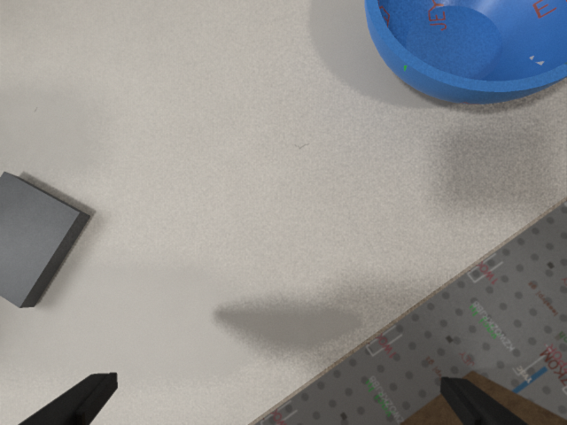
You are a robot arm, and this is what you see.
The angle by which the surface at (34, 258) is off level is 0 deg.
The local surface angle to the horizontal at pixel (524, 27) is 44 deg.
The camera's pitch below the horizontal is 76 deg.
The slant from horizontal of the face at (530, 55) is 44 deg.
